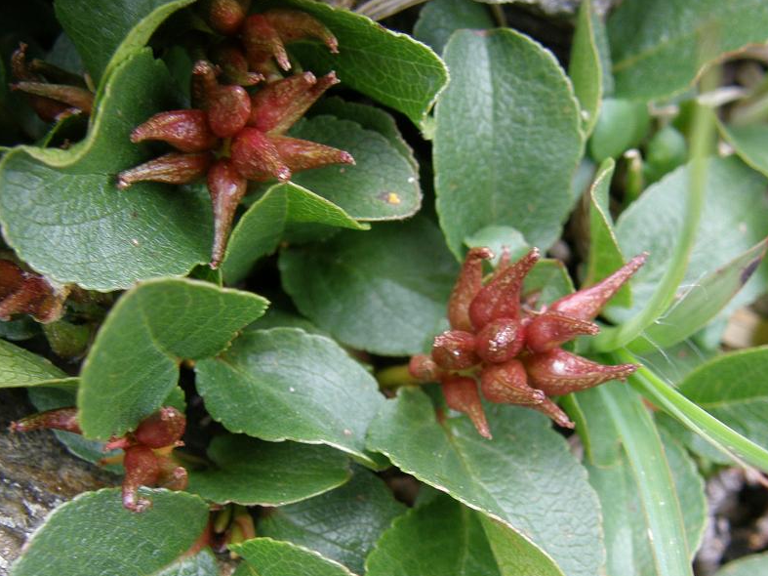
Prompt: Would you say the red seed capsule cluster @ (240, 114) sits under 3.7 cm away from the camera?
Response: no

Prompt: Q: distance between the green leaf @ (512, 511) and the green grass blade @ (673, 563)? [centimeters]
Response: 1.1 cm

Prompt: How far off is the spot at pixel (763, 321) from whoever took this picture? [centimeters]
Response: 11.7 cm or so.

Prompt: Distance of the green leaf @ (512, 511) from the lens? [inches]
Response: About 3.6 in.

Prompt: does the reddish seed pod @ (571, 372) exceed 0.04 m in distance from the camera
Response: yes

